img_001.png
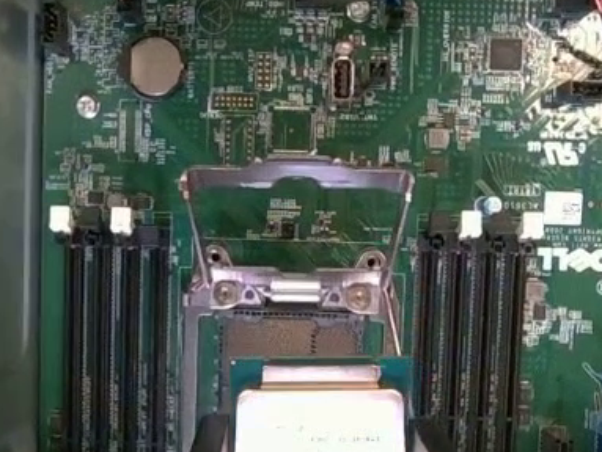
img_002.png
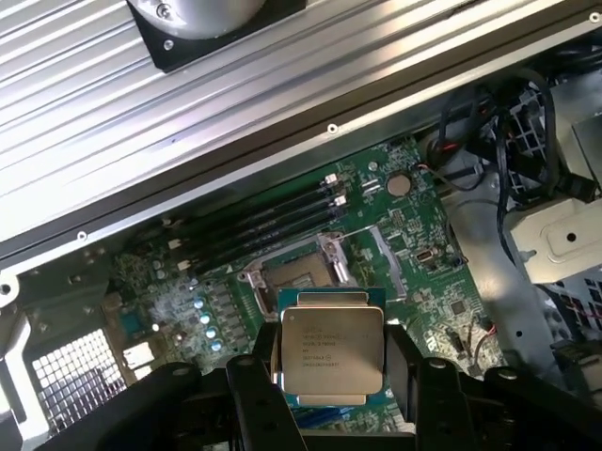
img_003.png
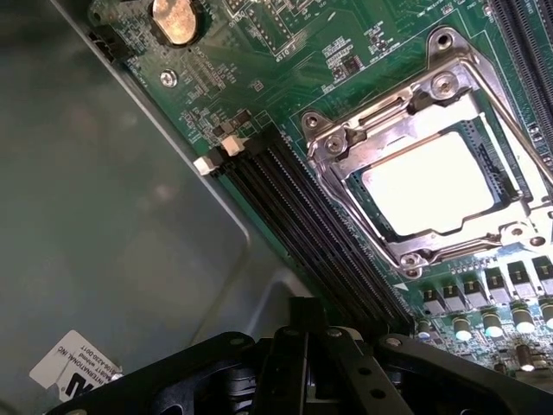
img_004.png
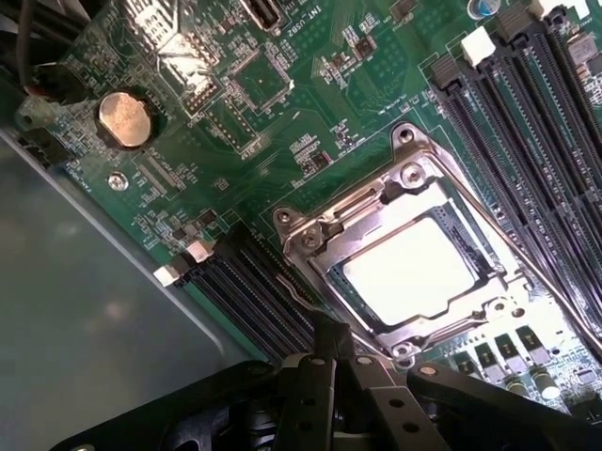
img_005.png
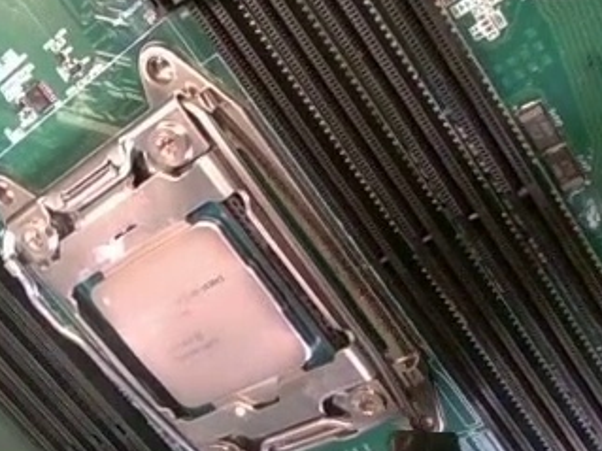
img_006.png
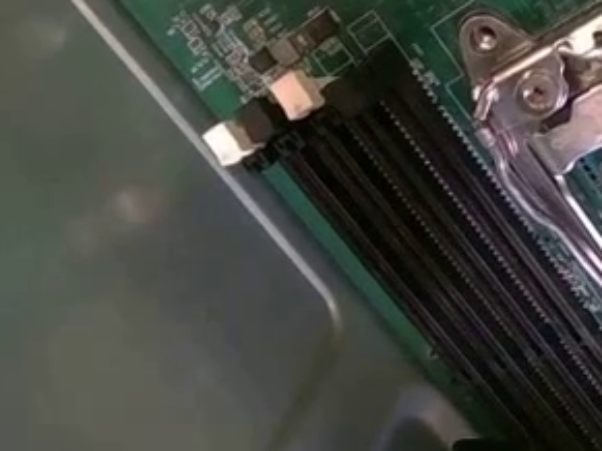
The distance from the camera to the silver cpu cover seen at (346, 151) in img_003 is 14.4 centimeters.
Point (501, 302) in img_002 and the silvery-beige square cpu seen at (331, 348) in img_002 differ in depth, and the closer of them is the silvery-beige square cpu seen at (331, 348) in img_002.
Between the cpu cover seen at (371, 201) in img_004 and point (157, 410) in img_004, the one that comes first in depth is point (157, 410) in img_004.
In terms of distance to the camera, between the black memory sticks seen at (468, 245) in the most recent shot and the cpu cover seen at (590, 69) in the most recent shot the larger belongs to the black memory sticks.
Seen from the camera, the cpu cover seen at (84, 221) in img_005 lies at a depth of 16.4 centimeters.
